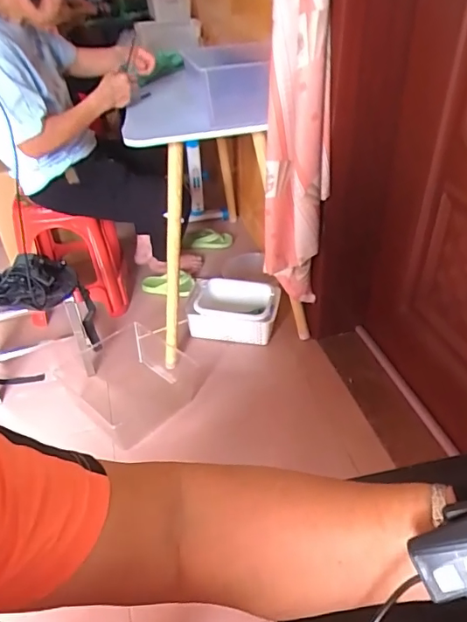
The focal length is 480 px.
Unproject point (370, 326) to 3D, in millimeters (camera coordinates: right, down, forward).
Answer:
(461, 52, 1635)

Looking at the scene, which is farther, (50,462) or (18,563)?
(50,462)

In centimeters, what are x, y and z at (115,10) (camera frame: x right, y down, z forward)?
(-48.3, -122.4, 197.5)

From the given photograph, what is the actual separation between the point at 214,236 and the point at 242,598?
1.801 m

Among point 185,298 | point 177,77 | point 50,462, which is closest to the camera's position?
point 50,462

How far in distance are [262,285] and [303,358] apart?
0.293m

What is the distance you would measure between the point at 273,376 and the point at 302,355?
12.3 cm

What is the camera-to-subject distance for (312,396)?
1.504 meters

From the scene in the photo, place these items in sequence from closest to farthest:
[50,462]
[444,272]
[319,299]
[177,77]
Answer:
[50,462] → [444,272] → [177,77] → [319,299]

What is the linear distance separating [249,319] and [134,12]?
1402mm

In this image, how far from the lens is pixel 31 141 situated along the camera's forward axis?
3.969ft

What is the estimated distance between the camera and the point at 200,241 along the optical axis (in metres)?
2.087

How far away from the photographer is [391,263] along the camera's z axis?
4.645ft

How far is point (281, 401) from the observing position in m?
1.513

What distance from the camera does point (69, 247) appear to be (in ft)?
6.012

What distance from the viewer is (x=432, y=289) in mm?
1284

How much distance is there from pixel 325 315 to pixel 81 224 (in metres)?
0.840

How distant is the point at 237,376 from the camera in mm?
1568

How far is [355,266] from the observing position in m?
1.434

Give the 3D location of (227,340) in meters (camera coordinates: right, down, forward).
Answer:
(-0.019, 0.099, 1.635)

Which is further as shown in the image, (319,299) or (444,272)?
(319,299)

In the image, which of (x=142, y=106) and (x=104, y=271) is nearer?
(x=142, y=106)

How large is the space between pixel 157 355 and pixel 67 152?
62.8 cm
